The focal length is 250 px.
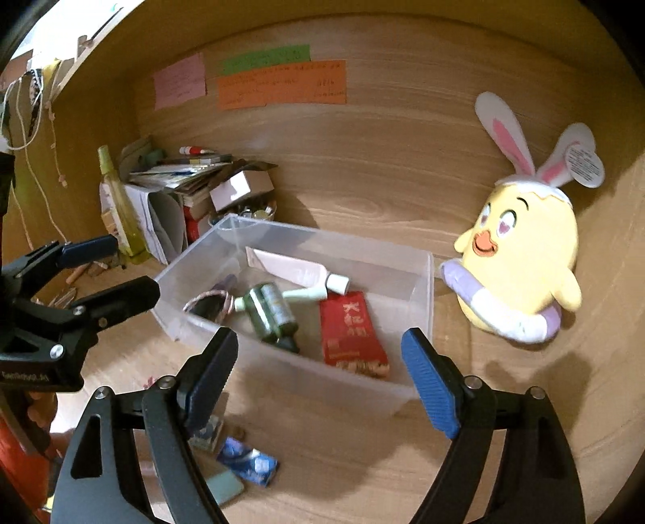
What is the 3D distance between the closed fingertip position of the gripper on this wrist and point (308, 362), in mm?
38

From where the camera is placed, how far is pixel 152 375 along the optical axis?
0.21 meters

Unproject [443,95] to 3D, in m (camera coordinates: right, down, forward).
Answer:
(0.153, -0.210, 0.221)

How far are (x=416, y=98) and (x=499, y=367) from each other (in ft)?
1.09

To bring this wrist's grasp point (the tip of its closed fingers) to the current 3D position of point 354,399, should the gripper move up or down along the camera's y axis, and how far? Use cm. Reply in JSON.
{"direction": "down", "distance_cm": 6.4}

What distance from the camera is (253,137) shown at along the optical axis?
0.35m

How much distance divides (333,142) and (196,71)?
0.28 m

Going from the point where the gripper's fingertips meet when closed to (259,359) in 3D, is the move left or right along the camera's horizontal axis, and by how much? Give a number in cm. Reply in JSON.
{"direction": "left", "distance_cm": 4.7}

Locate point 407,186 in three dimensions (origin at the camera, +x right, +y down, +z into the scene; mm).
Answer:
(123, -113, 315)

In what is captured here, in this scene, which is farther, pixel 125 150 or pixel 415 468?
pixel 125 150

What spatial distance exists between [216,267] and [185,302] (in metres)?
0.07

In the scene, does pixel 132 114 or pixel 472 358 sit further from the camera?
pixel 132 114

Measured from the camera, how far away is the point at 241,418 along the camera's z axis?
0.19 m

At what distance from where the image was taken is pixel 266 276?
0.33 m

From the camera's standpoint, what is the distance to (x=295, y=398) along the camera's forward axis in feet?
0.67

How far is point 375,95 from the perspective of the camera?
254 mm

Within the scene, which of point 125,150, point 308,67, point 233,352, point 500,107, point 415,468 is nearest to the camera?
point 233,352

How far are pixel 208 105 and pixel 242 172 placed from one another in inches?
6.59

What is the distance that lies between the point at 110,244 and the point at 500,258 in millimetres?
347

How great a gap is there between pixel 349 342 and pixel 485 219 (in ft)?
0.64

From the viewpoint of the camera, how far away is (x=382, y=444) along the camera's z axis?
16.6 cm

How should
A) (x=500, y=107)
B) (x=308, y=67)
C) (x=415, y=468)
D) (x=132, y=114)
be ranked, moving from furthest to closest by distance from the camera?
(x=132, y=114) → (x=308, y=67) → (x=500, y=107) → (x=415, y=468)

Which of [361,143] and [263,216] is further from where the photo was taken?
[263,216]

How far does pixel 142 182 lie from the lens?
1.008 feet

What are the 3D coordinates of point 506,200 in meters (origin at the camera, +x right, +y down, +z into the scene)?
(0.187, -0.067, 0.189)

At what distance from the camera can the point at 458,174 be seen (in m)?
0.28

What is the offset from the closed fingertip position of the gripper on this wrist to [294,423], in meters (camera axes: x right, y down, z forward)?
(-0.021, 0.098, 0.056)
